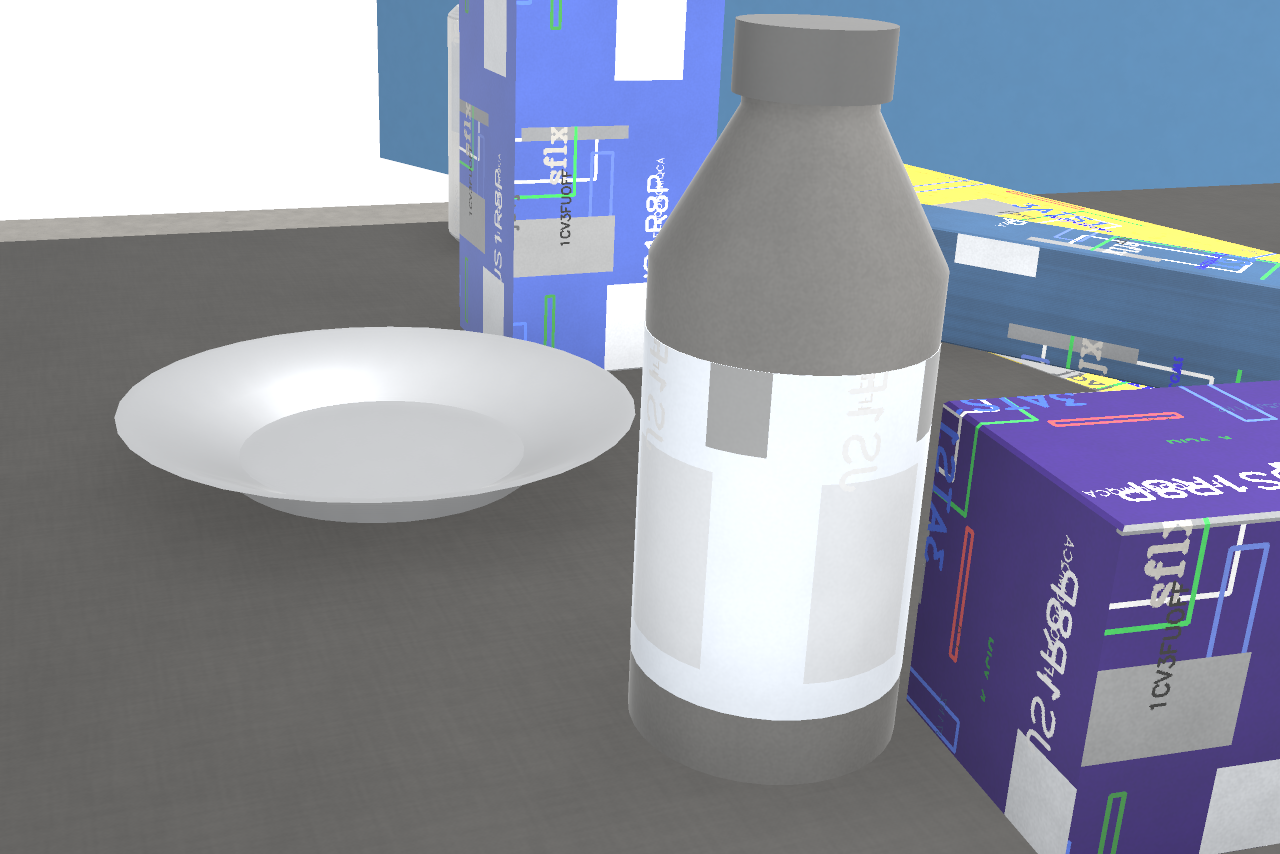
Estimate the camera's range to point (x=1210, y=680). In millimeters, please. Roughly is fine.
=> Its depth is about 255 mm.
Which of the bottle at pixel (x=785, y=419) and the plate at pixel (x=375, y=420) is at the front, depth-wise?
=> The bottle, I think.
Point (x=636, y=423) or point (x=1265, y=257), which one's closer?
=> Point (x=636, y=423) sits closer.
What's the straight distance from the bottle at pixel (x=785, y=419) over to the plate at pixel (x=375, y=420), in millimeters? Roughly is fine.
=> Best guess: 226 mm.
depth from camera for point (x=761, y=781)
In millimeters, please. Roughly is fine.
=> 287 mm from the camera.
